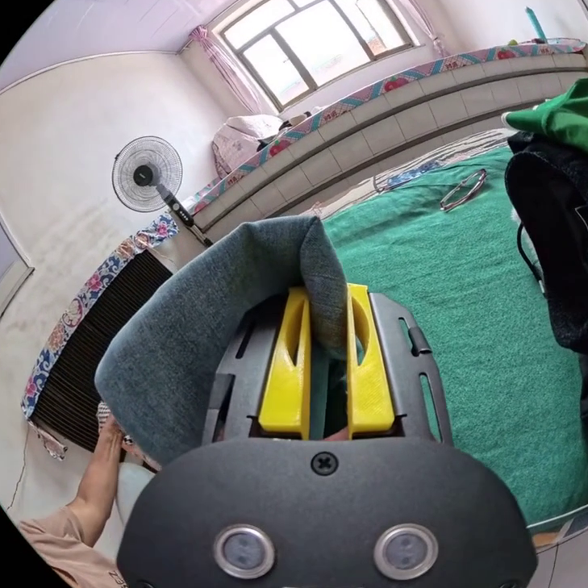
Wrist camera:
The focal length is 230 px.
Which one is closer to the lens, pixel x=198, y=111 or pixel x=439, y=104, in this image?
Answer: Pixel x=439, y=104.
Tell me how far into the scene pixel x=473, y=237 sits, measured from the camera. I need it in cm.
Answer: About 35.1 centimetres.
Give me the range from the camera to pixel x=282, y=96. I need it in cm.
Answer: About 283.4 centimetres.
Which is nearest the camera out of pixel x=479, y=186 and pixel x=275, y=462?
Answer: Pixel x=275, y=462.
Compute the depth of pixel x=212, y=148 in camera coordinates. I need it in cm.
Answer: About 266.6 centimetres.
